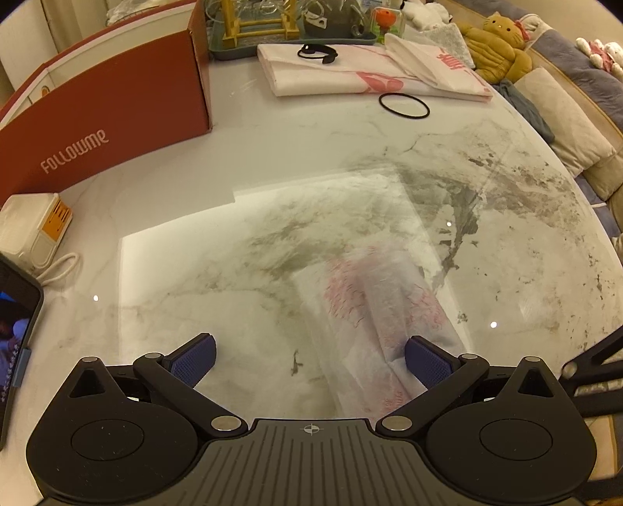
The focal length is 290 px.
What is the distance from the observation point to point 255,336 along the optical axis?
160 mm

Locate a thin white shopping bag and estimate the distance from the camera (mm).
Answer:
[370,304], 165 mm

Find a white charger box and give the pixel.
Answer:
(35,230)

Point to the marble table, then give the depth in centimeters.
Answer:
(525, 233), 19.8 centimeters

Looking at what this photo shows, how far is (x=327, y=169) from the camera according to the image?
0.217 m

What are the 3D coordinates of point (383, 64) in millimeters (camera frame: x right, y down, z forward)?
(95, -269, 303)

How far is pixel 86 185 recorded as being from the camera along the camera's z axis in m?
0.213

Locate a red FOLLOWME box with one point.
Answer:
(116,116)

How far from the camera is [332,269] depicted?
0.179 m

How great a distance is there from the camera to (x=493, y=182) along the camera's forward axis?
0.221 meters

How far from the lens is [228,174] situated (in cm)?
21.4

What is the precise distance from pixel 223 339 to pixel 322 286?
6.6cm

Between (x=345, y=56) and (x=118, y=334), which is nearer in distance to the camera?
(x=118, y=334)

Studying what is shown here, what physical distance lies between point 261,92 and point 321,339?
10.32 inches

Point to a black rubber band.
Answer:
(404,104)

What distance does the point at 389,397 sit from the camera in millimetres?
139

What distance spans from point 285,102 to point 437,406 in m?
0.289

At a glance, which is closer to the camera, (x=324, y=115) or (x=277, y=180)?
(x=277, y=180)

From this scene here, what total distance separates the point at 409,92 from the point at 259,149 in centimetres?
19.1

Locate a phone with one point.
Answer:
[15, 331]

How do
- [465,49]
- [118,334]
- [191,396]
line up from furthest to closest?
[465,49] > [118,334] > [191,396]

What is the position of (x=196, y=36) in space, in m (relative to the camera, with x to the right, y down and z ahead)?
(-0.098, -0.200, 0.175)

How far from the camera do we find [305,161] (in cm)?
22.1
